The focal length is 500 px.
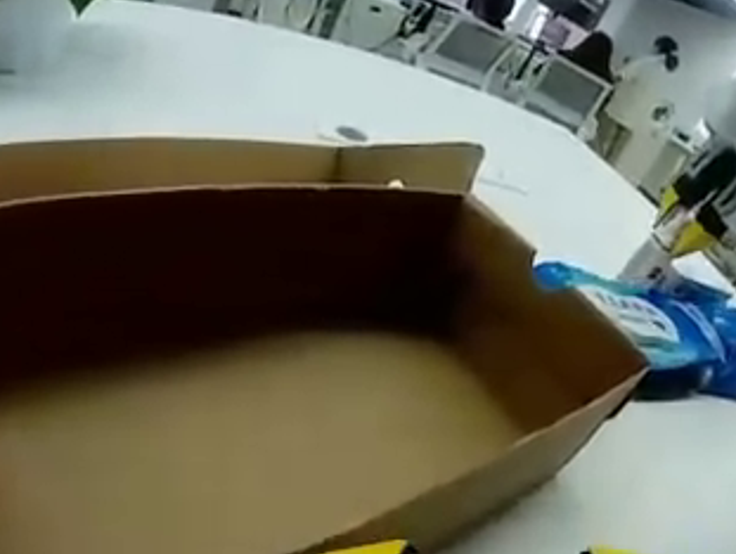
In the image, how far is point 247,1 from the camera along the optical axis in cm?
271.1

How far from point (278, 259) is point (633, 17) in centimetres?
606.8

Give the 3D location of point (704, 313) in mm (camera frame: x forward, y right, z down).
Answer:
(410, 328, 33)

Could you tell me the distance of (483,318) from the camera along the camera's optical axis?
29.2 centimetres

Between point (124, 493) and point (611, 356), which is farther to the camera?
point (611, 356)

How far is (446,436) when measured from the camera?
0.26m

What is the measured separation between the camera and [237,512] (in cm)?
18.7

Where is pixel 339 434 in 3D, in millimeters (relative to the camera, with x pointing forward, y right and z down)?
(237, -16, 76)

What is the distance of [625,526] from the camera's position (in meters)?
0.23

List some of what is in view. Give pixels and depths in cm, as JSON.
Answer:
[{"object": "cardboard shoe box", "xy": [214, 436], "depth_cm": 21.3}, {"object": "blue wipes pack", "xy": [678, 332], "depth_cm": 37.5}, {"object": "table", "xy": [713, 484], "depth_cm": 27.9}]

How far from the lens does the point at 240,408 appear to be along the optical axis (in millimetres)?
231

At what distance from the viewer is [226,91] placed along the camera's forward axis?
572mm

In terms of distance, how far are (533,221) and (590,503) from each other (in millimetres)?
376

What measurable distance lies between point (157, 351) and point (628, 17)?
6.14 metres

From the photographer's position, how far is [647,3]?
4.40 m

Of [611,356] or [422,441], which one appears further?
[422,441]

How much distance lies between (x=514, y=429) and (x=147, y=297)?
214mm

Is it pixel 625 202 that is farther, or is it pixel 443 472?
pixel 625 202
